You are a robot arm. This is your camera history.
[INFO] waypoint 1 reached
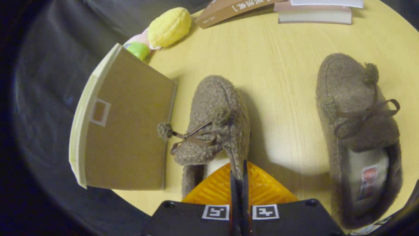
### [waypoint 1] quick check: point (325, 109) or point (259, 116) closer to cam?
Point (325, 109)

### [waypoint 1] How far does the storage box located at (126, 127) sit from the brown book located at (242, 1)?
395 mm

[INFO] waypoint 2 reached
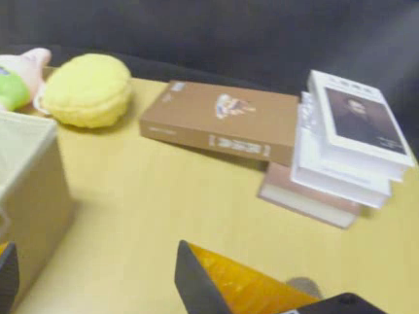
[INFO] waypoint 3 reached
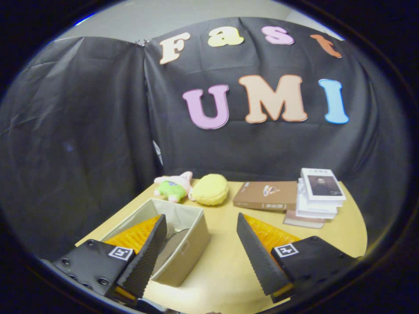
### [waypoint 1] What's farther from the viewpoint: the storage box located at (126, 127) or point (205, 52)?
Point (205, 52)

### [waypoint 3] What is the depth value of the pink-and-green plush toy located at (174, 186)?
646 mm

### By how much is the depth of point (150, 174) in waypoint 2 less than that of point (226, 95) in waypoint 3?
310 mm

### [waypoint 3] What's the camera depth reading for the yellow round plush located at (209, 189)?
601 mm

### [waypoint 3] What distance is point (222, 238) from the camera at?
431 mm

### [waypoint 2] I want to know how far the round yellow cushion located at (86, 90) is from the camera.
499 mm

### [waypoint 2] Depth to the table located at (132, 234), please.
409 mm

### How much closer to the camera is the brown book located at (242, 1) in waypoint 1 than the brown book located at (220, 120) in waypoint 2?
286 mm

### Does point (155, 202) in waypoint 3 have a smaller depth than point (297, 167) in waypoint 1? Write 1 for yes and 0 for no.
0

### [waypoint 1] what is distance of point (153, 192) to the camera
295 mm

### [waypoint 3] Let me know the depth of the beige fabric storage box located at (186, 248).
272 mm

